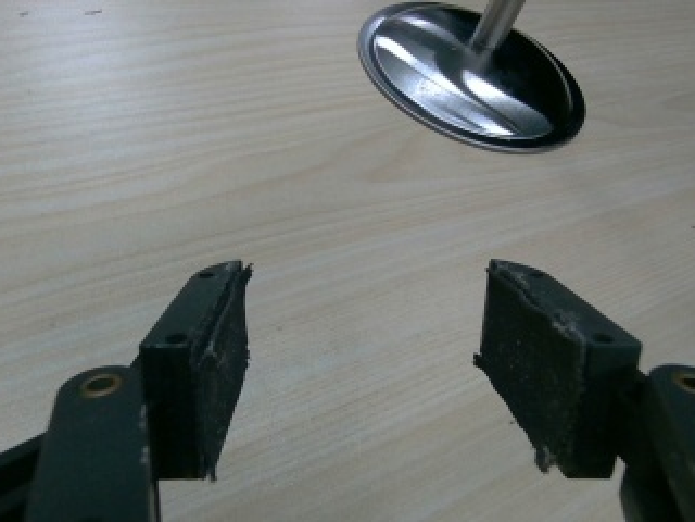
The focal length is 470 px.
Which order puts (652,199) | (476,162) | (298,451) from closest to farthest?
(298,451)
(476,162)
(652,199)

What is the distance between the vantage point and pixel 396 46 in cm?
28.8

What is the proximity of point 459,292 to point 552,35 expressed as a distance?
260 millimetres

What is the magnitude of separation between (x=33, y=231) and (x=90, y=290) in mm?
34

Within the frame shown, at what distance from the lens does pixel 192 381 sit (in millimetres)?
68

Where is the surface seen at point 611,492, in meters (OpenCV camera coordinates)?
(0.093, 0.082, 0.170)

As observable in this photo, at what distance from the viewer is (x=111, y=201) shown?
0.603 feet

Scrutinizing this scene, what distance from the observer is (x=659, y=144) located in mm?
307

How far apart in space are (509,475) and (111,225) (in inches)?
6.76

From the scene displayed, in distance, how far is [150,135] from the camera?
20.8 cm

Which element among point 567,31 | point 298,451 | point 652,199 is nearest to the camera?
point 298,451

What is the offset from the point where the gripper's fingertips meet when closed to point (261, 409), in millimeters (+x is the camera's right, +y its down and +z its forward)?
(-33, 42, 41)

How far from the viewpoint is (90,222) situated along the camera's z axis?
0.18 meters

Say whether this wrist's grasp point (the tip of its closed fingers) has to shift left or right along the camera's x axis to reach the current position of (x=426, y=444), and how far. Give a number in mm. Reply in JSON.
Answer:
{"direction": "right", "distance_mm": 22}

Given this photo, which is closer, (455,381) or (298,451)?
(298,451)

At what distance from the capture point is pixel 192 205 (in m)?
0.19

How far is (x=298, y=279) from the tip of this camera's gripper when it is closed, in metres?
0.08

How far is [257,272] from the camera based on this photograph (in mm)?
183

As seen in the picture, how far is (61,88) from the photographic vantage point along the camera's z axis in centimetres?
21.0

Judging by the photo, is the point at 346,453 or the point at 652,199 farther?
the point at 652,199

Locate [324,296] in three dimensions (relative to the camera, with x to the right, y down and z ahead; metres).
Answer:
(-0.009, 0.014, 0.184)

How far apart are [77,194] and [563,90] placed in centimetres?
28.5

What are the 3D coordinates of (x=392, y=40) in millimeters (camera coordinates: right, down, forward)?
(27, -136, 290)

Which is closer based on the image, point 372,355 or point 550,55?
point 372,355

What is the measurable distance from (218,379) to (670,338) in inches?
8.61

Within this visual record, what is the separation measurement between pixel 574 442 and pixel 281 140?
18.7 cm

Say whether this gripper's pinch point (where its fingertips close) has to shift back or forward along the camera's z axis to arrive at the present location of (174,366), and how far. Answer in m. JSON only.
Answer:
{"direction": "back", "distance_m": 0.047}
